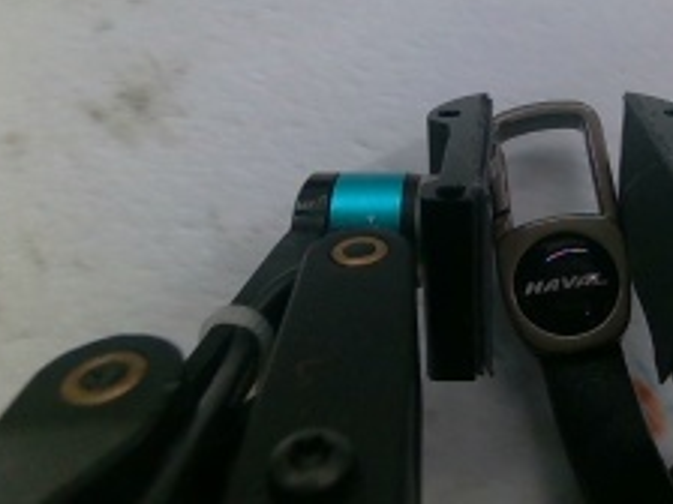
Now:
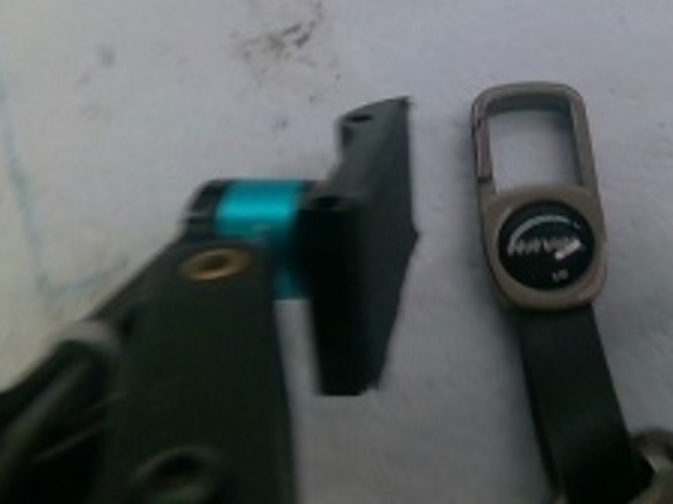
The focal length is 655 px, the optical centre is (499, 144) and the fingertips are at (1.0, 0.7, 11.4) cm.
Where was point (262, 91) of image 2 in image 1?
[84, 0]
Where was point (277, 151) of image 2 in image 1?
[101, 50]
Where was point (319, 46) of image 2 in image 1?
out of view
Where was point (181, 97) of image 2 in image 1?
[4, 14]
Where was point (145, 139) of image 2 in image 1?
out of view
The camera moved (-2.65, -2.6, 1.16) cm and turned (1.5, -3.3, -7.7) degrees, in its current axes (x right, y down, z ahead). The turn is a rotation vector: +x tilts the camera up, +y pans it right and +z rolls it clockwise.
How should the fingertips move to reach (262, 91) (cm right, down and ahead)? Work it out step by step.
Match in image 1: (84, 0)
Lens distortion: small
With the camera's turn undone = (84, 0) rotated by (-1.5, 3.3, 7.7) degrees = (158, -27)
Shift in y = -27 - 91 = -118 px
Pixels from centre = -27 - 144 = -171 px
Depth = (focal length * move down - pixels from centre * move ahead) / shift = (655 * (-2.6) - (-171) * 1.16) / (-118) = (-1703 - (-198.36)) / (-118) = -1504.64 / (-118) = 12.8 cm
Right of the camera = (x - centre x) * depth / focal length = (262 - 499) * 12.8 / 655 = -4.6 cm
Down from the camera = (y - centre y) * depth / focal length = (91 - 144) * 12.8 / 655 = -1.0 cm
From the fingertips = (right, down, depth) - fingertips = (-4.6, -1.0, 12.8) - (1.0, 0.7, 11.4) = (-5.6, -1.7, 1.4) cm
Would closing now pinch that exact spot? no
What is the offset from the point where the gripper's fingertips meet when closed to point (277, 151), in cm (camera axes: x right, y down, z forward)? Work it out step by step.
Match in image 1: (101, 50)
Lens distortion: small
With the camera's turn undone = (101, 50) rotated by (-1.5, 3.3, 7.7) degrees = (167, 22)
Shift in y = 22 - 151 = -129 px
Pixels from centre = 22 - 144 = -122 px
Depth = (focal length * move down - pixels from centre * move ahead) / shift = (655 * (-2.6) - (-122) * 1.16) / (-129) = (-1703 - (-141.52)) / (-129) = -1561.48 / (-129) = 12.1 cm
Right of the camera = (x - centre x) * depth / focal length = (277 - 499) * 12.1 / 655 = -4.1 cm
Down from the camera = (y - centre y) * depth / focal length = (151 - 144) * 12.1 / 655 = 0.1 cm
From the fingertips = (right, down, depth) - fingertips = (-4.1, 0.1, 12.1) - (1.0, 0.7, 11.4) = (-5.1, -0.6, 0.7) cm
Would closing now pinch that exact spot? no
